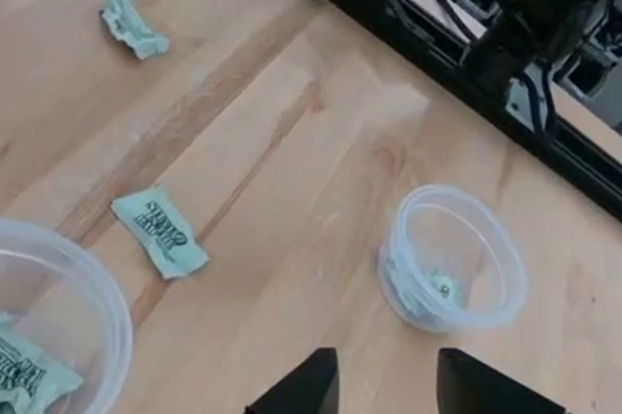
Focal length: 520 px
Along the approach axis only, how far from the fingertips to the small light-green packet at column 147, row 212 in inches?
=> 8.0 inches
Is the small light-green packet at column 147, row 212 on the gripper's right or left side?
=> left
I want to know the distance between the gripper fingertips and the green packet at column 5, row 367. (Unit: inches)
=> 7.6 inches
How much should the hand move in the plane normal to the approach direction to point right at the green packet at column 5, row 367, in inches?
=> left 6.1 inches, down 2.3 inches
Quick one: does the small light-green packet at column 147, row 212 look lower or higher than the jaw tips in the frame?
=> higher
